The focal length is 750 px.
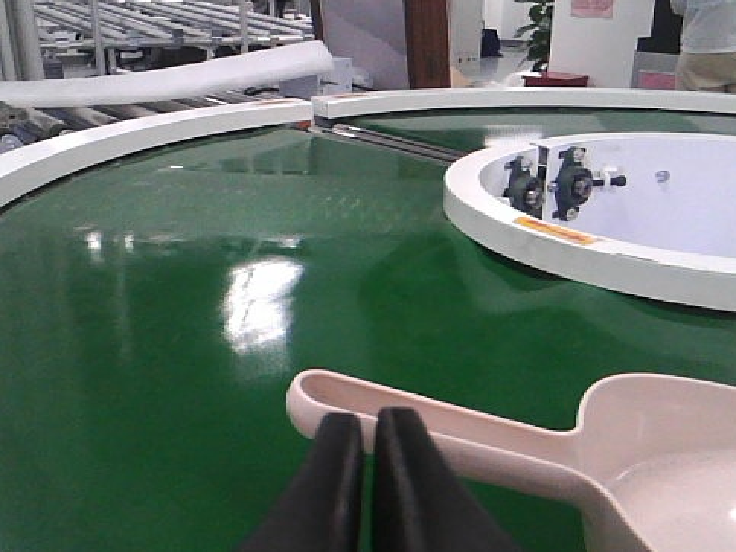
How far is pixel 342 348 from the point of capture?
54.0 centimetres

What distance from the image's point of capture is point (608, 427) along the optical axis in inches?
14.91

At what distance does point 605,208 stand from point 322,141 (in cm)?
46.5

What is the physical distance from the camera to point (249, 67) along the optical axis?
1.832 meters

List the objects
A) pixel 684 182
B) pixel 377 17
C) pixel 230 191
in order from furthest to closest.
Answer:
pixel 377 17, pixel 684 182, pixel 230 191

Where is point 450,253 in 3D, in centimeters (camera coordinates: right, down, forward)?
(7.9, -2.1, 72.5)

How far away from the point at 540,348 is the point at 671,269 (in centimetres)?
14.3

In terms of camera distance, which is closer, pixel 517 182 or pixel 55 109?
pixel 517 182

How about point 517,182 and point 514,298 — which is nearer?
point 514,298

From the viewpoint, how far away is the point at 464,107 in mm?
1617

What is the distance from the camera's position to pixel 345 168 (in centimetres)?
106.9

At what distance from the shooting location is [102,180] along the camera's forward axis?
97.6 cm

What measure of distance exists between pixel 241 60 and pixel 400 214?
1183 millimetres

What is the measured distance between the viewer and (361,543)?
0.318 m

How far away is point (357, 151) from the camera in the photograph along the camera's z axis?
1.174 m

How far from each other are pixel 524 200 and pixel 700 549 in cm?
68.7

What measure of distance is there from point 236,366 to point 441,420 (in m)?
0.236

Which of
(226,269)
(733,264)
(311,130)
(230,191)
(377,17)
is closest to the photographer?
(733,264)

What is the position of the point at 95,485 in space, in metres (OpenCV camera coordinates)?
(-0.139, 0.107, 0.388)

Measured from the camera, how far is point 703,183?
111.5 cm

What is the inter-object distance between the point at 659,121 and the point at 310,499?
1551 mm

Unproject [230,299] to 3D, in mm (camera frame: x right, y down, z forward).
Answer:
(-113, 20, 619)

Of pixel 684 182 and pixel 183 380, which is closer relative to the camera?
pixel 183 380
